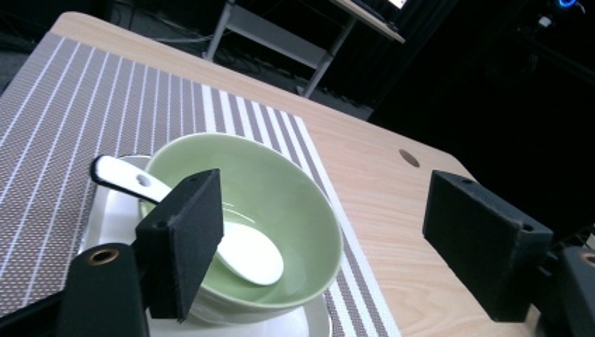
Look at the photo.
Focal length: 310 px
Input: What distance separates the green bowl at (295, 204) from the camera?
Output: Depth: 22.6 centimetres.
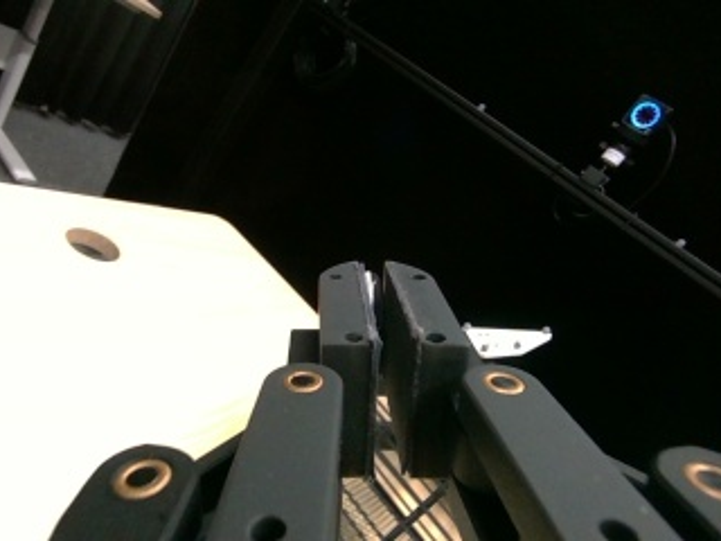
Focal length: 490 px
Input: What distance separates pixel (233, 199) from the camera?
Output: Depth: 174.1 centimetres.
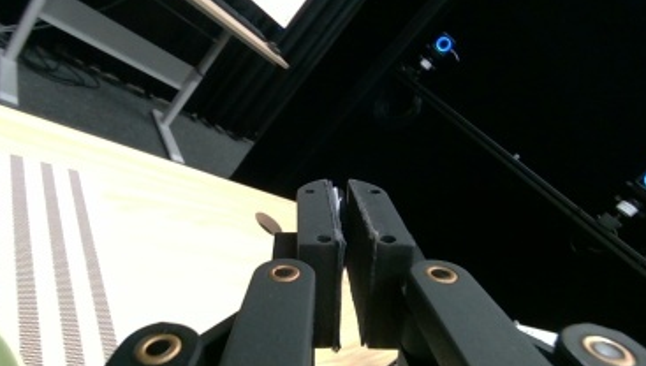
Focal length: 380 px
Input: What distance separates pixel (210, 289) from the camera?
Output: Depth: 35.5 centimetres.
